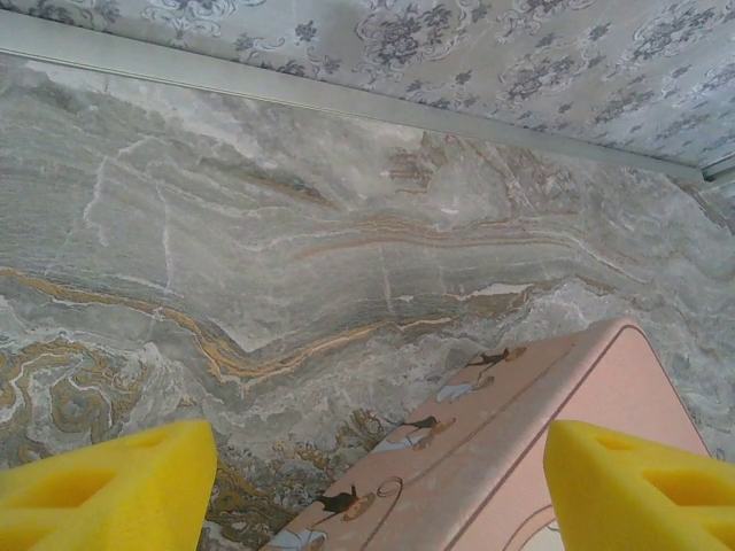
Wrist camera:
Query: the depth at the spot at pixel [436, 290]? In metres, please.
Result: That's 0.254 metres.
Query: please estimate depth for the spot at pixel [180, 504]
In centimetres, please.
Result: Somewhere near 7.9 centimetres.
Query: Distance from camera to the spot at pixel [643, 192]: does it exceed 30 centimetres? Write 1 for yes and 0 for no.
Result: 1
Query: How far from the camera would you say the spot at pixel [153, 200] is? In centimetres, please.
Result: 18.5 centimetres.
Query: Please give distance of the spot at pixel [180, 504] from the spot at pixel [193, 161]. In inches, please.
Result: I'd say 6.2 inches.
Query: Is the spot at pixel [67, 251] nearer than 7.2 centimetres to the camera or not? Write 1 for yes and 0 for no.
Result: 0
